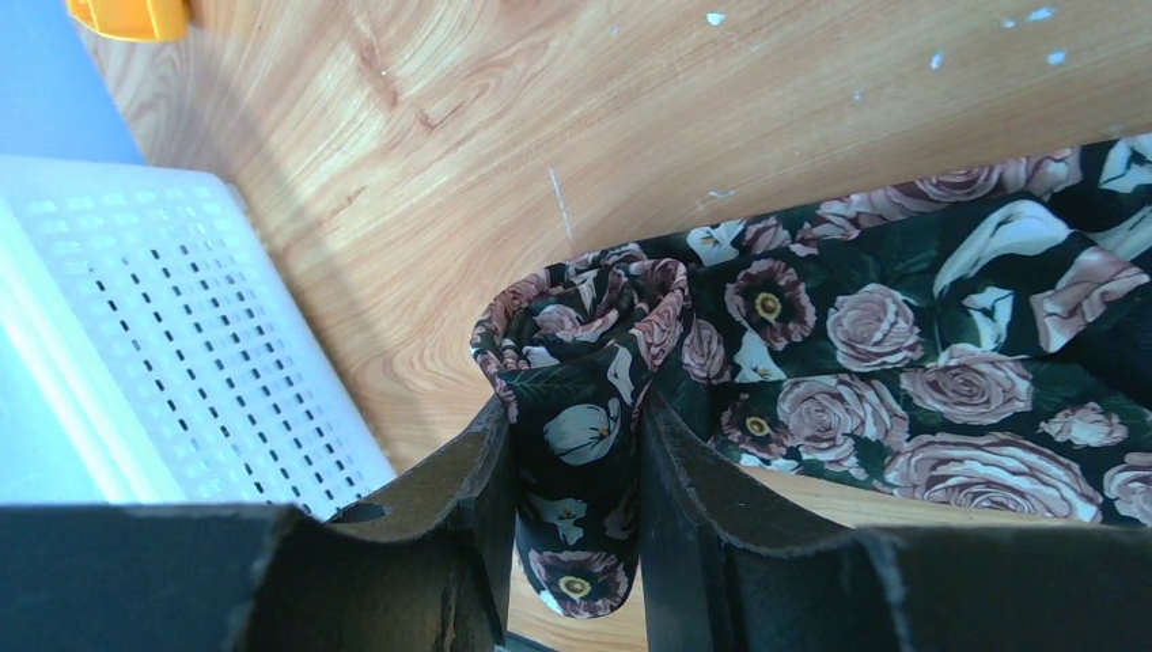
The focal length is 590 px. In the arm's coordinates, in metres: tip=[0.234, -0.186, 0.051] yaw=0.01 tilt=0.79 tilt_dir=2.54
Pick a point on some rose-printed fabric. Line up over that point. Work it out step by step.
Rose-printed fabric: at (849, 329)
Spot straight below the gripper: (669, 342)
Gap right in the picture ≈ 0.051 m
Gap up in the picture ≈ 0.026 m
Picture right, in the arm's axes = (cos(yaw), sin(yaw)) = (cos(0.01), sin(0.01)) = (1.000, 0.010)
Picture up, in the arm's axes = (-sin(yaw), cos(yaw)) = (-0.010, 1.000)
Move = gap right × picture right + gap up × picture up = 0.051 × (1.000, 0.010) + 0.026 × (-0.010, 1.000) = (0.051, 0.027) m
New position = tip + move = (0.234, -0.186) + (0.051, 0.027) = (0.285, -0.159) m
Distance to move = √(0.051² + 0.027²) = 0.058 m
Lined up to begin with (within 0.02 m)? 0.058 ≥ 0.02, so no
